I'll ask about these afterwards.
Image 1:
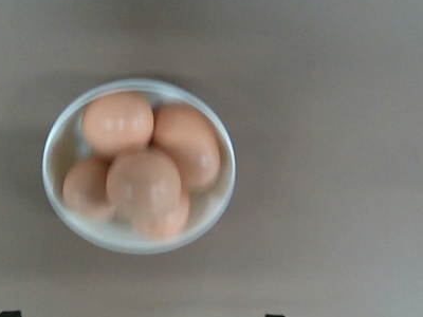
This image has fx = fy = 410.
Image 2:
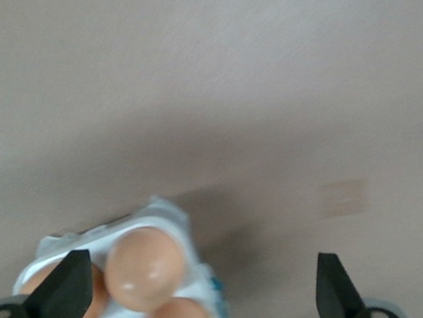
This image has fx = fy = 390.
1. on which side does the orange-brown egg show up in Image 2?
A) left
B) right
A) left
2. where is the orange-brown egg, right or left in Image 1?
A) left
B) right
A) left
